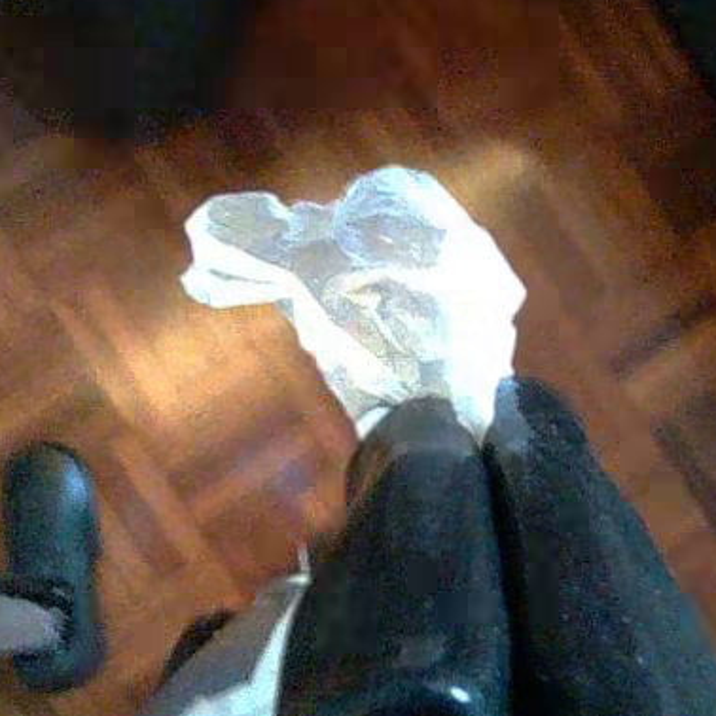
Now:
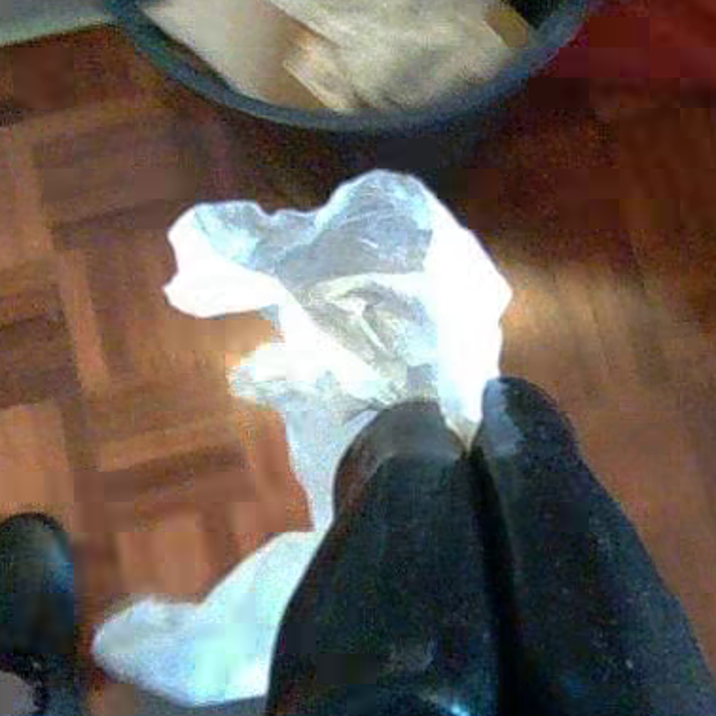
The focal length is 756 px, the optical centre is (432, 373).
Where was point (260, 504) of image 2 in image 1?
[138, 437]
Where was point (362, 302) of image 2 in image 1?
moved
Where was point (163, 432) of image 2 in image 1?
[18, 398]
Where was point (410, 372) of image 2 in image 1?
moved
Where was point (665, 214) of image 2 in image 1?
[437, 41]
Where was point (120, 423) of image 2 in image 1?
out of view
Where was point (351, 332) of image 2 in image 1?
moved
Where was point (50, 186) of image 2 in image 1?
out of view
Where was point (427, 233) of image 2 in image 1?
moved
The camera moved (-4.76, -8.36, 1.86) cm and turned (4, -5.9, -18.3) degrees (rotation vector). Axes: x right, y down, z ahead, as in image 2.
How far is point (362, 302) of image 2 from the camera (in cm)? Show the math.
Match in image 1: it moved, so can't triangulate
Depth ≈ 10.9 cm
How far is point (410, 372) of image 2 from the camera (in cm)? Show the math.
Match in image 1: it moved, so can't triangulate
Depth ≈ 10.4 cm
